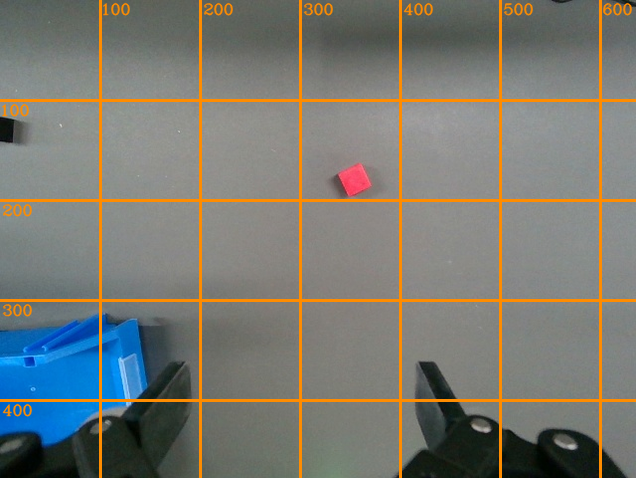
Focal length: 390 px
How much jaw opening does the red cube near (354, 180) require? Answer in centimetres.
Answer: 3.6
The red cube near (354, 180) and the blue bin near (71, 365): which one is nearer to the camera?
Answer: red cube
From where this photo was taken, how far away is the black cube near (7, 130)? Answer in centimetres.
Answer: 56.7
